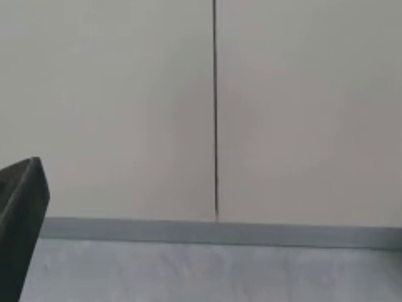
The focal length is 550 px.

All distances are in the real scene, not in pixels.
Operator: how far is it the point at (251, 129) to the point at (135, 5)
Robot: 9.0 in
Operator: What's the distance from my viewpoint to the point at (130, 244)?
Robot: 39.1 in
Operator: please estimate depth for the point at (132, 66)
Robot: 28.0 in
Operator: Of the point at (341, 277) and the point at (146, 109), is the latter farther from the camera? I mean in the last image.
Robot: No
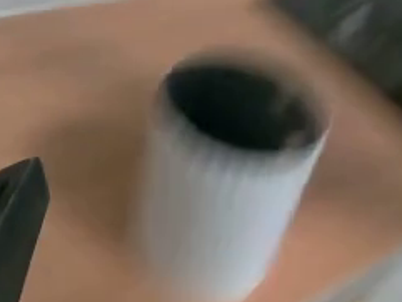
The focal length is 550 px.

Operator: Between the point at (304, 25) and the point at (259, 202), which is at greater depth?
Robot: The point at (304, 25)
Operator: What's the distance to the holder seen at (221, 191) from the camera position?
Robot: 16.0 in
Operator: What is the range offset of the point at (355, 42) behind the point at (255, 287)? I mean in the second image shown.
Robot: 17.3 in
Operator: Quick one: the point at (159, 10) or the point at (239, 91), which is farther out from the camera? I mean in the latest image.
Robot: The point at (159, 10)
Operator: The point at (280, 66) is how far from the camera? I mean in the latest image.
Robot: 35.3 in
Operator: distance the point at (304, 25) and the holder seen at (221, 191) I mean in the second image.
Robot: 26.6 in
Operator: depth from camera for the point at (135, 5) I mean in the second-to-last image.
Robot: 25.9 in
